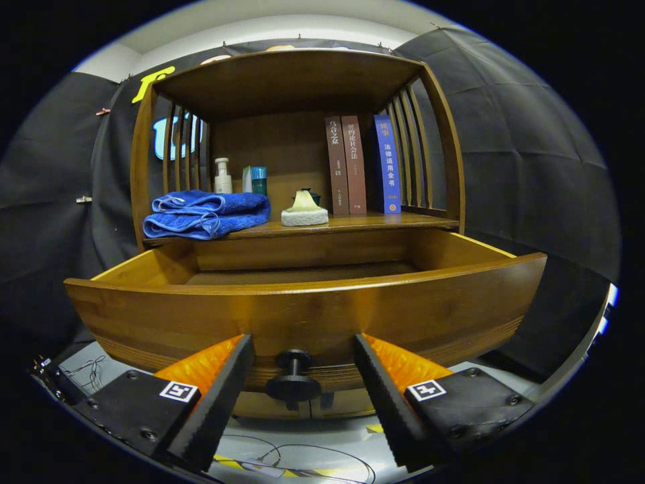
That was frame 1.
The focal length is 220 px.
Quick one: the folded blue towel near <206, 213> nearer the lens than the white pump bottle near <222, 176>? Yes
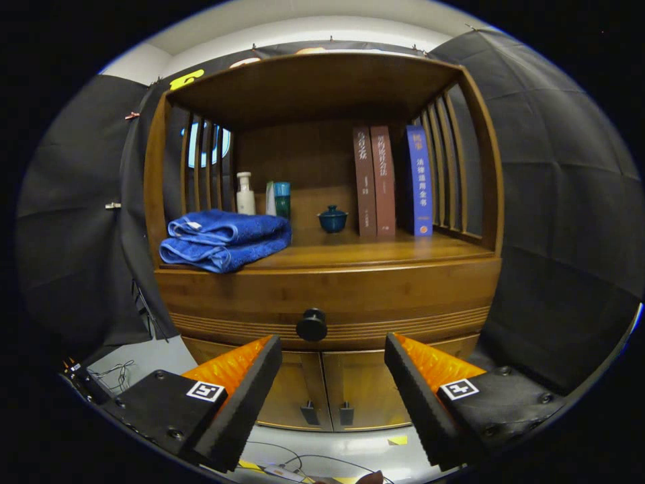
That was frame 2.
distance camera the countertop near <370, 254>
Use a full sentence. The estimated depth of the countertop near <370, 254> from the camera is 11.7in.
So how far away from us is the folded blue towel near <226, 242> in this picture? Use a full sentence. The folded blue towel near <226, 242> lies at roughly 10.8in from the camera.
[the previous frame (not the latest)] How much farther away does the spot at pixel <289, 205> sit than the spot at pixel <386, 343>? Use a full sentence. Taking the spot at pixel <386, 343> as the reference, the spot at pixel <289, 205> is farther away by 19.6in.
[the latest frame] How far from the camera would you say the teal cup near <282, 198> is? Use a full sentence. The image puts the teal cup near <282, 198> at a depth of 18.8in.
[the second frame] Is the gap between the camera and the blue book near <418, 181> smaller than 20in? Yes
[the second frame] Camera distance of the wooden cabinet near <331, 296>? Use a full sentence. The camera is separated from the wooden cabinet near <331, 296> by 10.5in.
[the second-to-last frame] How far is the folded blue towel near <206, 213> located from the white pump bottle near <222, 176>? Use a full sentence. Going straight from the folded blue towel near <206, 213> to the white pump bottle near <222, 176> covers 10.7in.
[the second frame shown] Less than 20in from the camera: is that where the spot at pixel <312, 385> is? Yes
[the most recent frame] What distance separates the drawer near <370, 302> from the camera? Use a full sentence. The range from the camera to the drawer near <370, 302> is 10.4in.
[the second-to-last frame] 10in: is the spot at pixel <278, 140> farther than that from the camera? Yes
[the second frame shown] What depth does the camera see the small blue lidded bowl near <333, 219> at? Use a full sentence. Measured from the camera, the small blue lidded bowl near <333, 219> is 18.8in away.
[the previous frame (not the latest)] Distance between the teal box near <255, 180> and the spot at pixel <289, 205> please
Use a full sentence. The distance from the teal box near <255, 180> to the spot at pixel <289, 205> is 6.2in.
